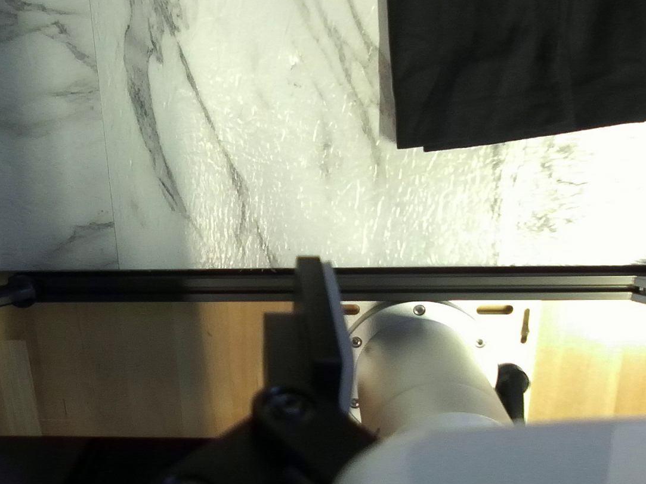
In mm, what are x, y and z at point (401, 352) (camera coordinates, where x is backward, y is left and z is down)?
(-449, -53, 76)

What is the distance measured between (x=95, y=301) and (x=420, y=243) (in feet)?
0.879

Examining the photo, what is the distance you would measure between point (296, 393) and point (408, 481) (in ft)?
0.114

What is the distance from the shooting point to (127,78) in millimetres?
468

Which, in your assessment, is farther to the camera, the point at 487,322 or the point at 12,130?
the point at 487,322

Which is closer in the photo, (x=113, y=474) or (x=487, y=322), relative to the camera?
(x=487, y=322)

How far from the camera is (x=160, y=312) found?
0.527m

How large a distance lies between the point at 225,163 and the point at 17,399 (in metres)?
0.291

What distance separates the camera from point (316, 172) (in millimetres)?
490

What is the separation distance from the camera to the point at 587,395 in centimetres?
55.5

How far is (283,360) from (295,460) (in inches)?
1.12

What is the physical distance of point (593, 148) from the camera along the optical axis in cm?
49.1

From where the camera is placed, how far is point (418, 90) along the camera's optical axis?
1.502 ft

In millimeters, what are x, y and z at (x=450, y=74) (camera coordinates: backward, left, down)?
(-457, -84, -112)

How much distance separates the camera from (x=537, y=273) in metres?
0.513

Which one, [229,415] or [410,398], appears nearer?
[410,398]

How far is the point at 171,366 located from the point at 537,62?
1.188ft

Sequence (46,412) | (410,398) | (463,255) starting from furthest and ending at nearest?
(46,412) → (463,255) → (410,398)

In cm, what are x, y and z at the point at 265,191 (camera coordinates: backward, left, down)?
(-49.3, 4.4, -3.8)

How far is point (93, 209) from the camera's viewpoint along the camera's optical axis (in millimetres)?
493

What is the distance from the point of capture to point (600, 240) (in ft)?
1.672

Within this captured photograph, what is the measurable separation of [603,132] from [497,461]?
460 mm

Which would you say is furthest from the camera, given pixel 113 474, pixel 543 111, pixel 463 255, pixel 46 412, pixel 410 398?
pixel 113 474
